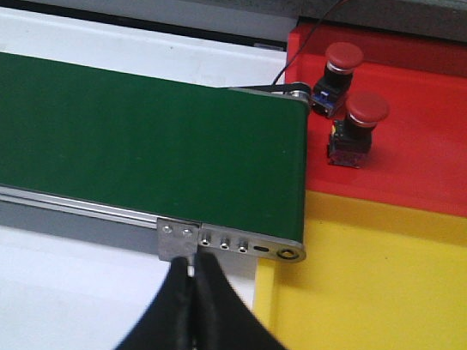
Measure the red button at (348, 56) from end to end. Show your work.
True size: about 3.6 cm
Opposite edges: (326, 49), (361, 61)
Size in pixels = sqrt((361 - 326)^2 + (61 - 49)^2) = 37 px
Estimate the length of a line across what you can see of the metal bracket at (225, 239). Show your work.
True size: about 10.8 cm
Opposite edges: (158, 239), (296, 241)
Size in pixels = sqrt((296 - 158)^2 + (241 - 239)^2) = 138 px
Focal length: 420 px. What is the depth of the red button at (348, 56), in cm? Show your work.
Depth = focal length * true size / size in pixels = 420 * 3.6 / 37 = 40.9 cm
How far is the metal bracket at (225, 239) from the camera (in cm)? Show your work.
Depth = focal length * true size / size in pixels = 420 * 10.8 / 138 = 32.9 cm
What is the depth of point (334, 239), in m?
0.391
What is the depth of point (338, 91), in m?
0.452
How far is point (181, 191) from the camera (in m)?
0.334
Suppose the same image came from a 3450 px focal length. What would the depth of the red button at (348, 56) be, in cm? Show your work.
Depth = focal length * true size / size in pixels = 3450 * 3.6 / 37 = 335.7 cm
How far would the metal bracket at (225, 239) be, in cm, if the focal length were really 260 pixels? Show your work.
Depth = focal length * true size / size in pixels = 260 * 10.8 / 138 = 20.3 cm
